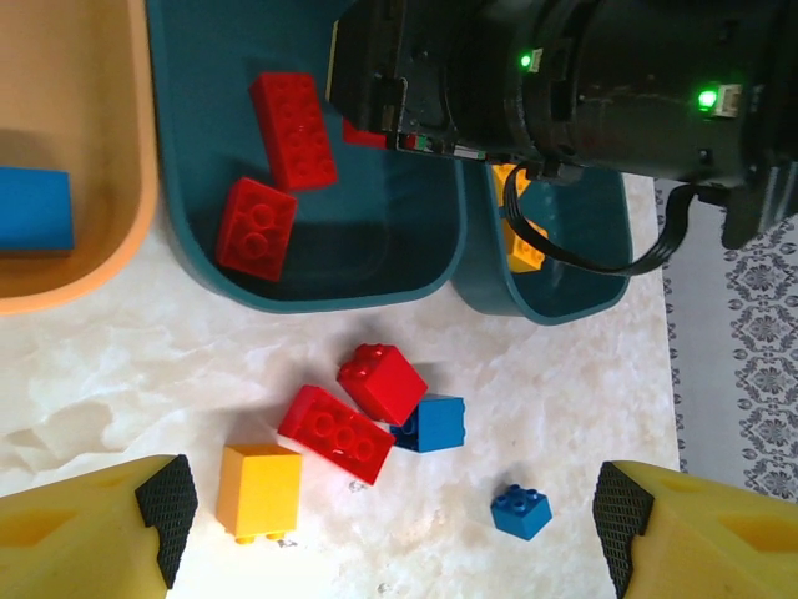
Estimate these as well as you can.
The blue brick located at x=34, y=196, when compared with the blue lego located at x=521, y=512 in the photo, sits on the left.
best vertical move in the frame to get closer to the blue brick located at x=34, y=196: up
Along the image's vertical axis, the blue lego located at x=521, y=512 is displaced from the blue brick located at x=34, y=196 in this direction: down.
